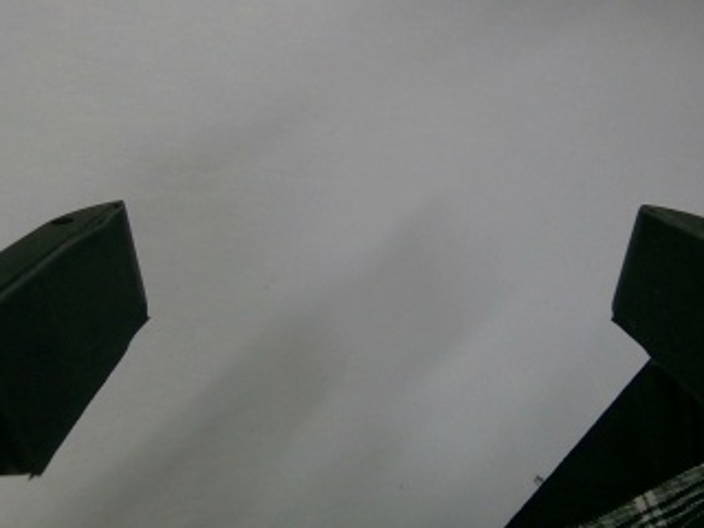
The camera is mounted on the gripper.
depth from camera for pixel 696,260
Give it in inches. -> 2.9 inches.
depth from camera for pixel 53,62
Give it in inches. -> 7.1 inches.
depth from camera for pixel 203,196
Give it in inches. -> 6.6 inches.
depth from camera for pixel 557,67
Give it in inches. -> 8.5 inches.
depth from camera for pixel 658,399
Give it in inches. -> 6.3 inches.
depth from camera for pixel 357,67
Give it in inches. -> 7.9 inches.
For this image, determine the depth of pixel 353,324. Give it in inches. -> 6.1 inches.
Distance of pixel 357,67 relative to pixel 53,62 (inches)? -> 4.6 inches.
